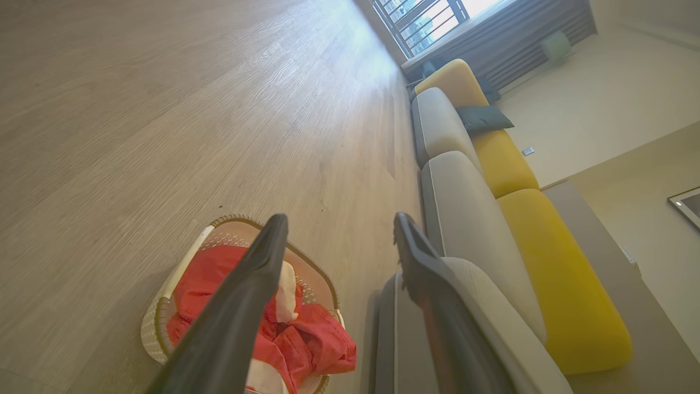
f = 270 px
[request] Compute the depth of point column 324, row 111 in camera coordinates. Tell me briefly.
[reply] Roughly 48.3 inches.
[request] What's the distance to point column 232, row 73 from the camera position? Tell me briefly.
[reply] The depth is 33.4 inches.
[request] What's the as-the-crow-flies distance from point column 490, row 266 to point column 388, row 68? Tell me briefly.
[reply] About 95.7 inches apart.
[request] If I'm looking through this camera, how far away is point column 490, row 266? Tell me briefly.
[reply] The depth is 43.5 inches.
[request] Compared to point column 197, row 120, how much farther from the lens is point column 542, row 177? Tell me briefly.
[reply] Close to 63.7 inches.
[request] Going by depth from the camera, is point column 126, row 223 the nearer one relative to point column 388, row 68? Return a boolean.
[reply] true
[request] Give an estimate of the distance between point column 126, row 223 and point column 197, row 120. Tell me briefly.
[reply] Approximately 12.4 inches.
